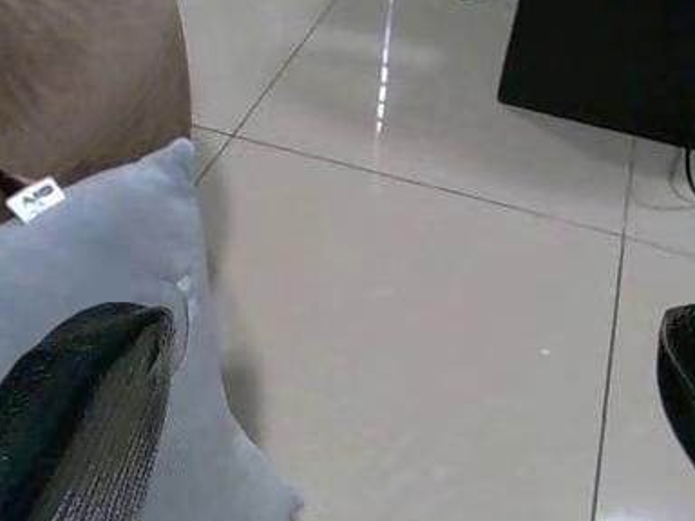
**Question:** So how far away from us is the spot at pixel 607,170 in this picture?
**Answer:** In camera coordinates, the spot at pixel 607,170 has a depth of 1007mm.

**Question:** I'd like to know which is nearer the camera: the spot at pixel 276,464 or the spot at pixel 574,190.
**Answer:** Of the spot at pixel 276,464 and the spot at pixel 574,190, the one in front from the camera's view is the spot at pixel 276,464.

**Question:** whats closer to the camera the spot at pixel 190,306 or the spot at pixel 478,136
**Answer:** Between the spot at pixel 190,306 and the spot at pixel 478,136, the one that comes first in depth is the spot at pixel 190,306.

